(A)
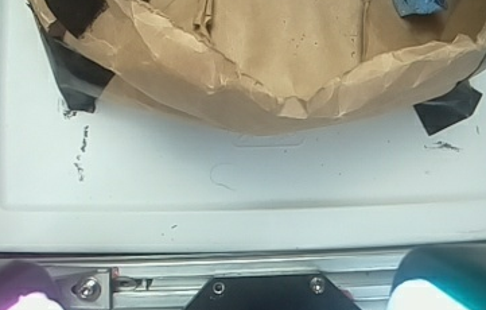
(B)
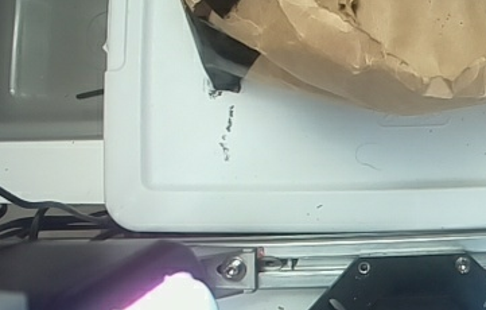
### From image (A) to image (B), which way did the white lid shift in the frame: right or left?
Right

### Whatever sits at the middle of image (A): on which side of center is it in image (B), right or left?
Right

